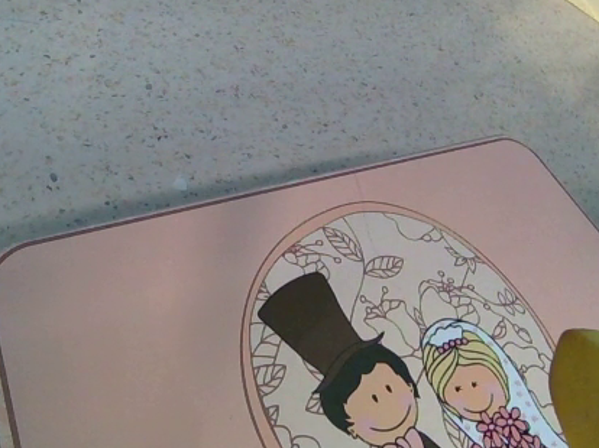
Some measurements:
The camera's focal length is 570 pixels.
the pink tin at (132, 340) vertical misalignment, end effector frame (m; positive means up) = -0.05
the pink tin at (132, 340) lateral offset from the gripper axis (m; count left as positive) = 0.04
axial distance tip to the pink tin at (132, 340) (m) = 0.05
